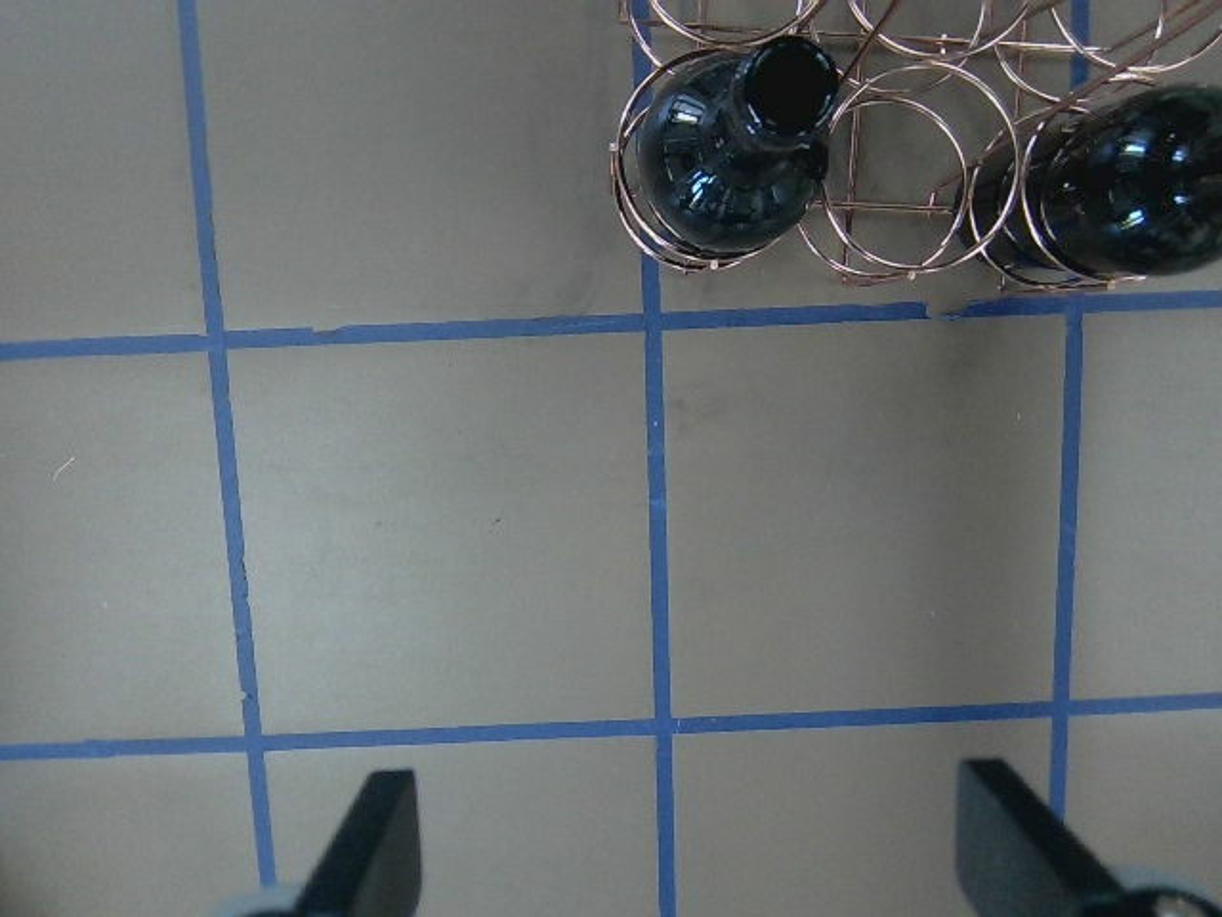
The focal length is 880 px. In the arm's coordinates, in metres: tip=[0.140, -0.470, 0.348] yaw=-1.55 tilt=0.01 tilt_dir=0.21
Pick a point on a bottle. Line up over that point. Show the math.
Bottle: pixel (753, 191)
Going straight down, the gripper lands at: (639, 508)
Error right in the image ≈ 0.039 m
Error up in the image ≈ 0.138 m
Image right, in the arm's axes = (cos(yaw), sin(yaw)) = (cos(-1.55), sin(-1.55)) = (0.021, -1.000)
Image up, in the arm's axes = (-sin(yaw), cos(yaw)) = (1.000, 0.021)
Move = error right × image right + error up × image up = 0.039 × (0.021, -1.000) + 0.138 × (1.000, 0.021) = (0.139, -0.036) m
Target = tip + move = (0.140, -0.470) + (0.139, -0.036) = (0.279, -0.506) m
Length of the move = √(0.139² + (-0.036)²) = 0.144 m
Already lined up (within 0.02 m)? 0.144 ≥ 0.02, so no
